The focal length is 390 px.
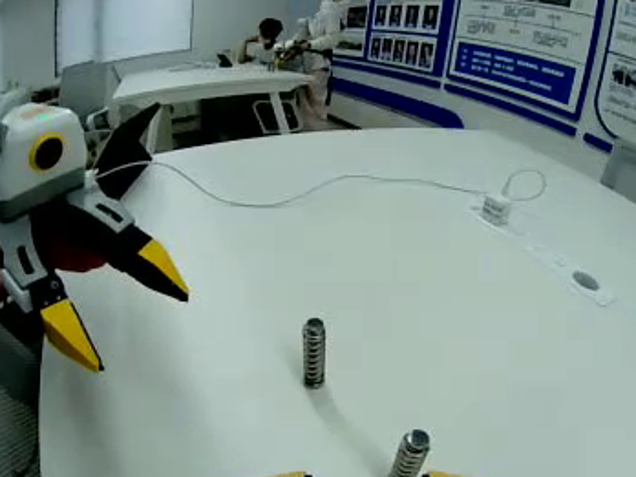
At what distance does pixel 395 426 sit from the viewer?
23.6 centimetres

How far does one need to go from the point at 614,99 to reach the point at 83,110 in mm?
3344

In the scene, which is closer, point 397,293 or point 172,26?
point 397,293

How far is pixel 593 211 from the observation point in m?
0.637

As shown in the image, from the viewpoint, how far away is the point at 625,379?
0.857 feet

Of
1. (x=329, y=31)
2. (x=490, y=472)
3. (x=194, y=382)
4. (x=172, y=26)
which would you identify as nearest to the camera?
(x=490, y=472)

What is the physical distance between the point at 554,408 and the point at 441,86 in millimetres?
3003

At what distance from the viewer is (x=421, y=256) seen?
43.1 centimetres

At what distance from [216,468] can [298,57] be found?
2.723 meters

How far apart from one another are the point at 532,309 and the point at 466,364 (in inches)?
4.90

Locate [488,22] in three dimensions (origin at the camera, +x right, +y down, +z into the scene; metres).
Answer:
(1.112, -1.567, 2.218)

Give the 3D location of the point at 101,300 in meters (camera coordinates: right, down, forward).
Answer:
(-0.222, 0.054, 0.346)

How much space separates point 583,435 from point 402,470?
16.1 cm

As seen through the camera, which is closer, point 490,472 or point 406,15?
point 490,472

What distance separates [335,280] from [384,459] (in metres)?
0.199

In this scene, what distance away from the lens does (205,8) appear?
374.9 centimetres

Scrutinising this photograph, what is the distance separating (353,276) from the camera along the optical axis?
0.392m

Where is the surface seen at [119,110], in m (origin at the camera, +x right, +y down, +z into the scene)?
(-1.458, -0.970, 2.461)

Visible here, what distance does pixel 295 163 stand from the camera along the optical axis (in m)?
0.697

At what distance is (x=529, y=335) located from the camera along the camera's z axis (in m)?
0.318

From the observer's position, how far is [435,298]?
36.5 cm

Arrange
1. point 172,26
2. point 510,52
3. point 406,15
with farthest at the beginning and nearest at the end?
1. point 172,26
2. point 406,15
3. point 510,52

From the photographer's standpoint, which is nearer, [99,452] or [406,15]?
[99,452]
